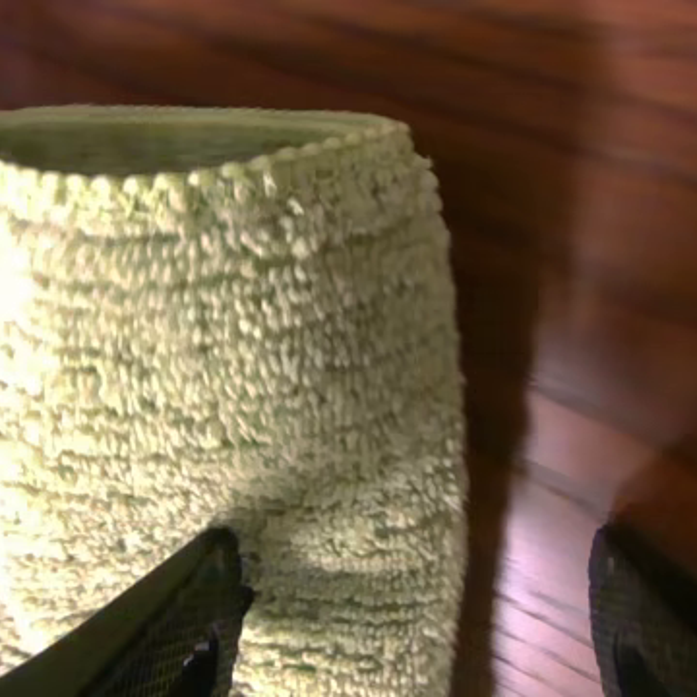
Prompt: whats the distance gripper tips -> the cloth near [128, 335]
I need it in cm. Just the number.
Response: 5.3

